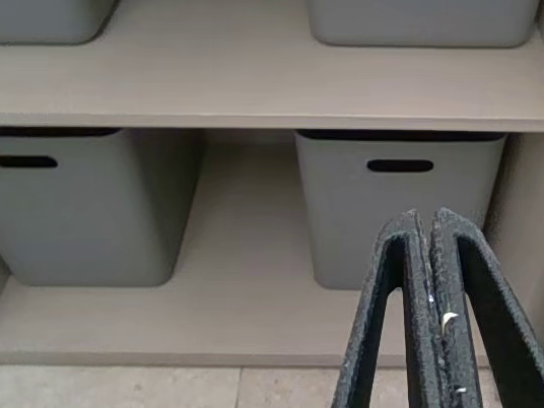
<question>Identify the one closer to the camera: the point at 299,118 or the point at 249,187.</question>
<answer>point at 299,118</answer>
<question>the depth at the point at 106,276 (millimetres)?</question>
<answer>991</answer>
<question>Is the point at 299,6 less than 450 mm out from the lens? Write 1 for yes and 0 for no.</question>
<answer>0</answer>
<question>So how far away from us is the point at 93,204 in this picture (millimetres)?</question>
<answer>874</answer>
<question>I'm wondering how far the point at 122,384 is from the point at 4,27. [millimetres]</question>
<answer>484</answer>
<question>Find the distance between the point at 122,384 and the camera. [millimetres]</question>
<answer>940</answer>
